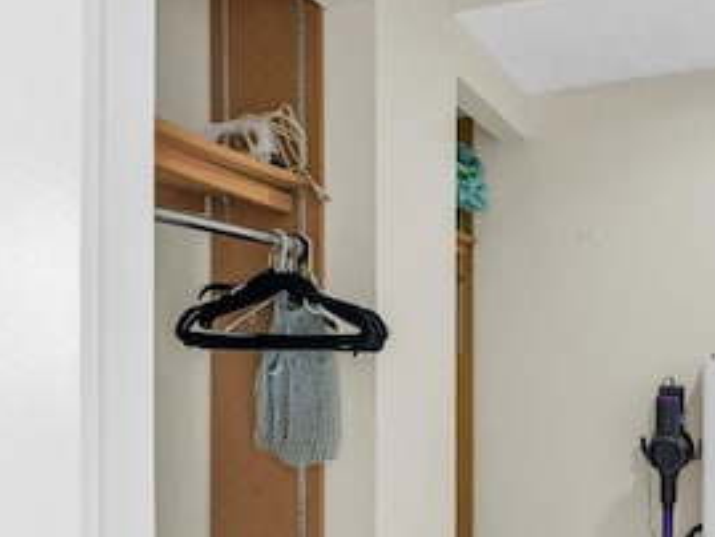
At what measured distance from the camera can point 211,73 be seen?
202 cm

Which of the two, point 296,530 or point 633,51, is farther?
point 633,51

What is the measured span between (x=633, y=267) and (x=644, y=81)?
718 mm

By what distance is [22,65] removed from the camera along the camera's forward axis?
0.74 m

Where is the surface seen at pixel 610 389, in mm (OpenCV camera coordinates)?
(1007, 492, 2800)

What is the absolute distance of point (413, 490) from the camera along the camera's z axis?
1.90m

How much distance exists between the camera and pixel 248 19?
1.98 m

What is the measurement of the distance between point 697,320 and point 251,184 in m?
1.88

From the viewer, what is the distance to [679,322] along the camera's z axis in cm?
272

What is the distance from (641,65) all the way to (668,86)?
180 mm

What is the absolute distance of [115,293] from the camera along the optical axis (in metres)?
0.75

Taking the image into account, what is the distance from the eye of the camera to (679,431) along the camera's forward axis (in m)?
2.53

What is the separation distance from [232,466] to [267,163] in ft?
2.53

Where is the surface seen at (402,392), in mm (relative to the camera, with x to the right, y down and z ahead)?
(121, 335, 1877)

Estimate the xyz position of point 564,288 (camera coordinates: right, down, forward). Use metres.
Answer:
(0.85, 0.10, 2.93)

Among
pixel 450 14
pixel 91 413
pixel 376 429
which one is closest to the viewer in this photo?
pixel 91 413

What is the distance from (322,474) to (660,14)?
5.87ft

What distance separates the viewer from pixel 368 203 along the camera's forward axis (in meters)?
1.79

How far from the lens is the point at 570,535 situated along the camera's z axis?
2.79 metres

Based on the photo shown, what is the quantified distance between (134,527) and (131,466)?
0.07m

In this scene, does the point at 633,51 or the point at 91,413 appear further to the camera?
the point at 633,51

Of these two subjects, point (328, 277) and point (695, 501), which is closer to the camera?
point (328, 277)

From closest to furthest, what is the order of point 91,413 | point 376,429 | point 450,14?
point 91,413, point 376,429, point 450,14
